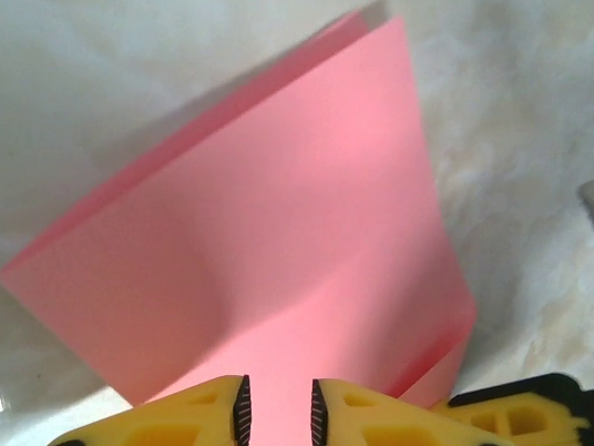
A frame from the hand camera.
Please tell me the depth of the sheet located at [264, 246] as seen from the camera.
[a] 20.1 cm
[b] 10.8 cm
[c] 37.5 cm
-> [b] 10.8 cm
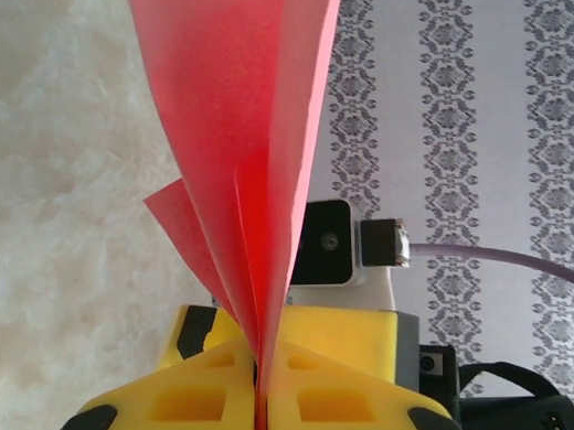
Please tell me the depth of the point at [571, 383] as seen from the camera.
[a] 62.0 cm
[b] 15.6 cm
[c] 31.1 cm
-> [a] 62.0 cm
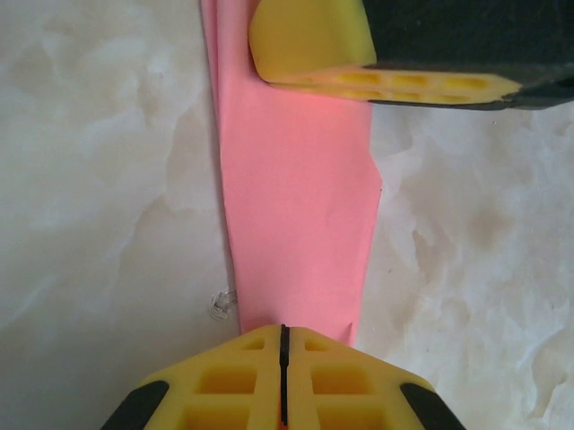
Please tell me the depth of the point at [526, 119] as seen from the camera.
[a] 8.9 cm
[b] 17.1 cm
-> [b] 17.1 cm
